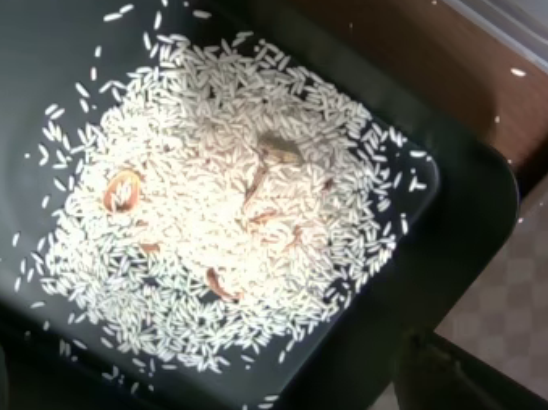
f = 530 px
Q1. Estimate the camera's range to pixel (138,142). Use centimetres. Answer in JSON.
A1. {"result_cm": 21}

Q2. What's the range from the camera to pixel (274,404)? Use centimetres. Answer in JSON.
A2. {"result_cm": 26}

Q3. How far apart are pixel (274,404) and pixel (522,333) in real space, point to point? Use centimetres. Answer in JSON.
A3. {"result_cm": 12}

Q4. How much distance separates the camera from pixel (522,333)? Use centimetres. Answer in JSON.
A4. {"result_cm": 27}

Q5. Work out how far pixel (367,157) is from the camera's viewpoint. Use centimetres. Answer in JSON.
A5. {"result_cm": 23}

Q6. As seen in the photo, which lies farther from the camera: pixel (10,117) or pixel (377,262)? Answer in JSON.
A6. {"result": "pixel (377,262)"}

